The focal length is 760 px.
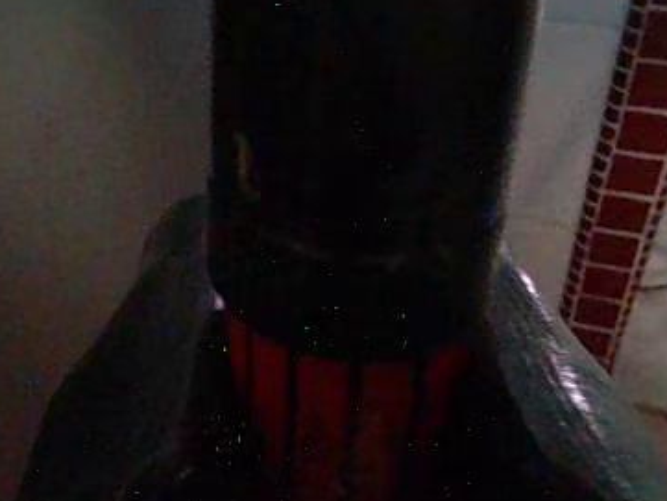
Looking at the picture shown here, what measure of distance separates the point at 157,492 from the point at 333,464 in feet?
0.057

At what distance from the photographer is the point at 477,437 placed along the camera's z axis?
0.066 m

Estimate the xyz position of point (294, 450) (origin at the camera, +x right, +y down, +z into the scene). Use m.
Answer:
(-0.004, 0.017, 0.068)

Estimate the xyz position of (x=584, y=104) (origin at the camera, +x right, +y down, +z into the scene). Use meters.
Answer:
(0.218, -0.129, 0.673)

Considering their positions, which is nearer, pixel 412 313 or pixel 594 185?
pixel 412 313

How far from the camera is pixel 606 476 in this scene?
0.060 m

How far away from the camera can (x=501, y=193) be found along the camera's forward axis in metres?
0.062

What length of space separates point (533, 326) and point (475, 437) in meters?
0.010

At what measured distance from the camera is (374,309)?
2.34 inches

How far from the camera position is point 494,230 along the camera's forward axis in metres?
0.063

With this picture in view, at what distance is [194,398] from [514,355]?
0.026 metres

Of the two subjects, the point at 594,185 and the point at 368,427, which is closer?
the point at 368,427

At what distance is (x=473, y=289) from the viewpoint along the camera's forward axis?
6.3 centimetres

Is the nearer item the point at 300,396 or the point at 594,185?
the point at 300,396

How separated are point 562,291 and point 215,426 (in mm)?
813

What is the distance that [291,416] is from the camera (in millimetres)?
66

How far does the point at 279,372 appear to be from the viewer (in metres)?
0.064
